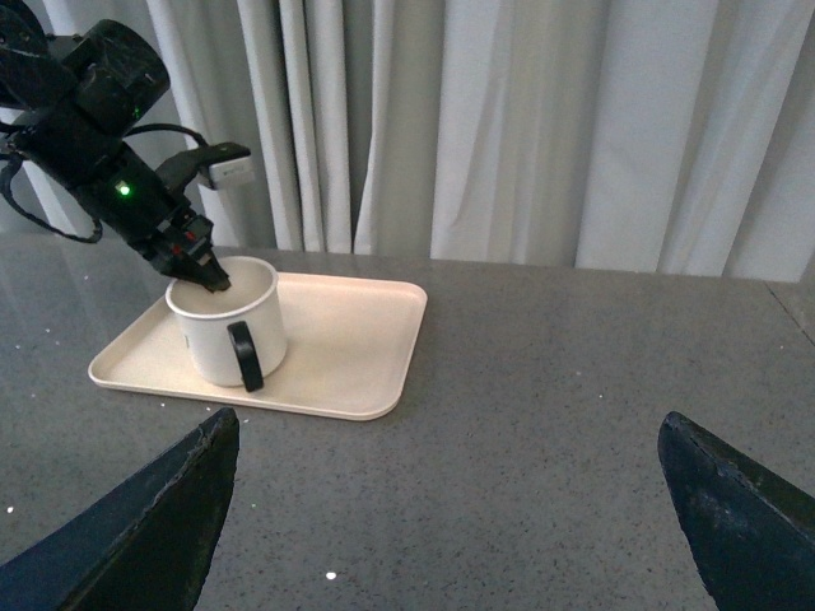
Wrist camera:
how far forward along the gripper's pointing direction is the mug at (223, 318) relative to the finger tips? Looking down the gripper's axis, the fingertips are behind the mug at (223, 318) by 0.278 m.
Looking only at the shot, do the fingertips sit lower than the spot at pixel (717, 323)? Yes.
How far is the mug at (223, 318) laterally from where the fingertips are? I need to move sideways to line up with the mug at (223, 318), and the move is 0.159 m left.
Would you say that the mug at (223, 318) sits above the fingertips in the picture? Yes.
